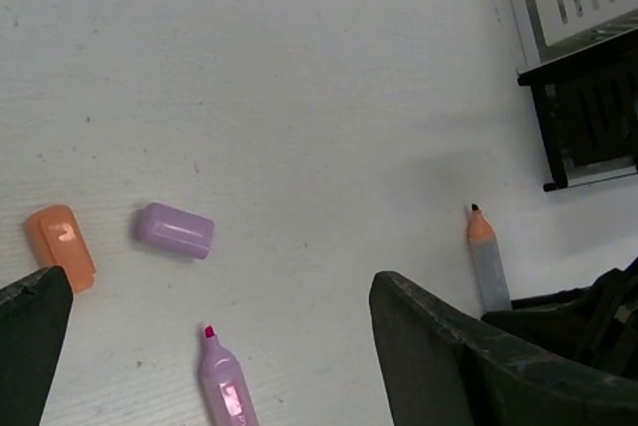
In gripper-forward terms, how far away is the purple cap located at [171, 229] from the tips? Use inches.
approximately 4.2 in
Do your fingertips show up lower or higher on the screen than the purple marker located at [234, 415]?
higher
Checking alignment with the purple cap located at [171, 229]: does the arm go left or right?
left
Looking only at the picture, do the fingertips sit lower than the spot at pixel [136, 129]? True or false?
true
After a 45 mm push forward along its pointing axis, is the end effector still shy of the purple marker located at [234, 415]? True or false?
false
